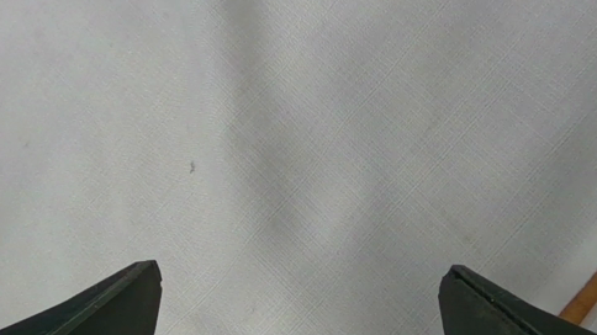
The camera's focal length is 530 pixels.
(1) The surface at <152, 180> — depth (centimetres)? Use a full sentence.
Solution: The range from the camera to the surface at <152, 180> is 24.4 centimetres.
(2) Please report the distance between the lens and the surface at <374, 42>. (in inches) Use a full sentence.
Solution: In camera coordinates, the surface at <374, 42> has a depth of 8.3 inches.
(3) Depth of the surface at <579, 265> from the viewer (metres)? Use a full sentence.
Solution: In this image, the depth of the surface at <579, 265> is roughly 0.172 metres.
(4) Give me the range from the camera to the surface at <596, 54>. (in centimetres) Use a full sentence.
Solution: Seen from the camera, the surface at <596, 54> lies at a depth of 17.9 centimetres.
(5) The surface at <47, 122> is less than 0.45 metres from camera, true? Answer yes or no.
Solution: Yes.
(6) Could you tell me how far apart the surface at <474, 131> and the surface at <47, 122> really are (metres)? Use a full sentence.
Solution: The segment joining the surface at <474, 131> and the surface at <47, 122> has a length of 0.210 metres.
